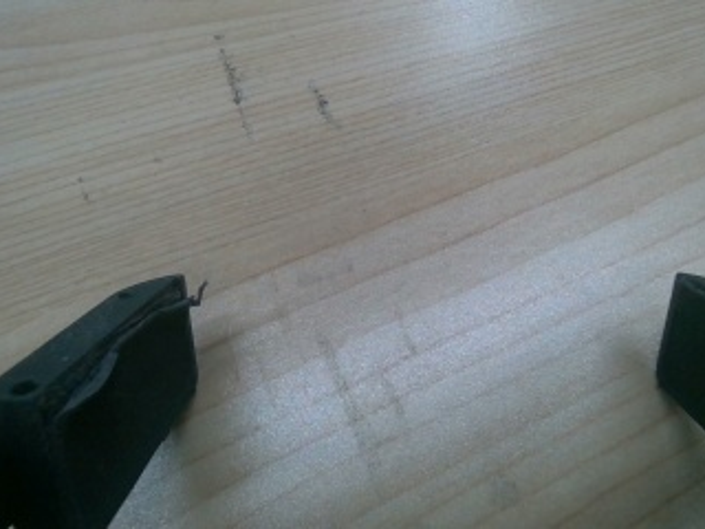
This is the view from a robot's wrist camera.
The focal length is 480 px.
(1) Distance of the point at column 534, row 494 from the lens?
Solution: Its depth is about 3.5 inches.
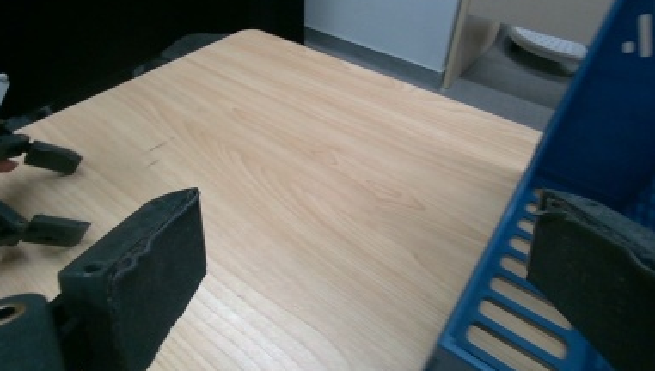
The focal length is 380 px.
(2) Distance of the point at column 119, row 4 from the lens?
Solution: Its depth is about 53.5 inches.
